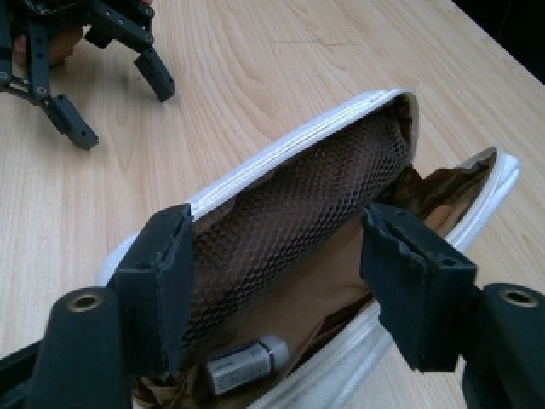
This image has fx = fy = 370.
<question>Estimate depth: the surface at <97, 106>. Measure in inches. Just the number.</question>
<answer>11.9</answer>
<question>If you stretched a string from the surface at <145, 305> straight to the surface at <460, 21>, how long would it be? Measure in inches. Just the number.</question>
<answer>24.0</answer>
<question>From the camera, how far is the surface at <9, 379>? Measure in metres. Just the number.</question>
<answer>0.058</answer>
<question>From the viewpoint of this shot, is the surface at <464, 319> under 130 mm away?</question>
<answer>yes</answer>
